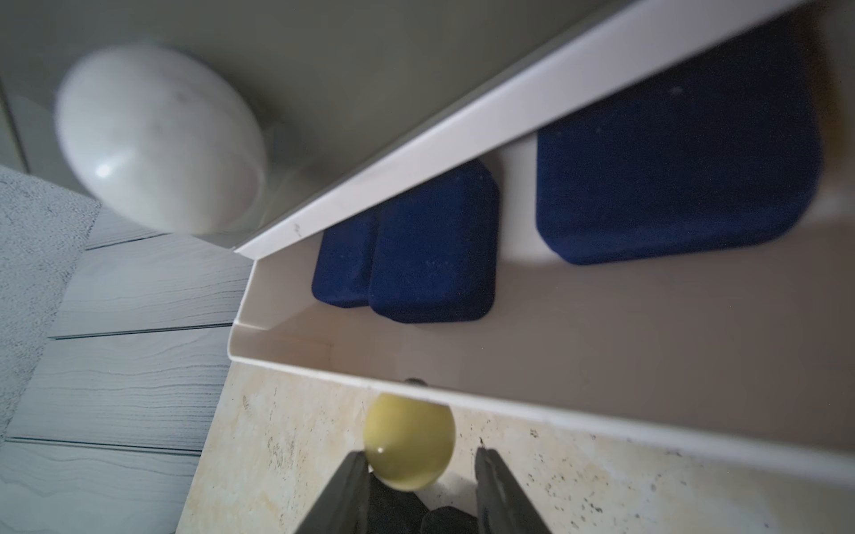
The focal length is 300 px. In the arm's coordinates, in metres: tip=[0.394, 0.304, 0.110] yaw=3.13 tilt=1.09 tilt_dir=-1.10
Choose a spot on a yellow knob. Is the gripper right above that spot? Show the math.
Yellow knob: at (408, 446)
Going straight down, the gripper lands at: (424, 453)
Gap right in the image ≈ 0.008 m, after correcting for the viewing angle (in raw pixels, the point is left of the landing spot)
Gap up in the image ≈ 0.002 m
Image right, in the arm's axes = (cos(yaw), sin(yaw)) = (cos(3.13), sin(3.13)) = (-1.000, 0.012)
Image up, in the arm's axes = (-sin(yaw), cos(yaw)) = (-0.012, -1.000)
Move = gap right × image right + gap up × image up = 0.008 × (-1.000, 0.012) + 0.002 × (-0.012, -1.000) = (-0.008, -0.002) m
New position = tip + move = (0.394, 0.304) + (-0.008, -0.002) = (0.386, 0.302) m
Distance to move = √((-0.008)² + (-0.002)²) = 0.008 m
Lined up (within 0.02 m)? 0.008 < 0.02, so yes
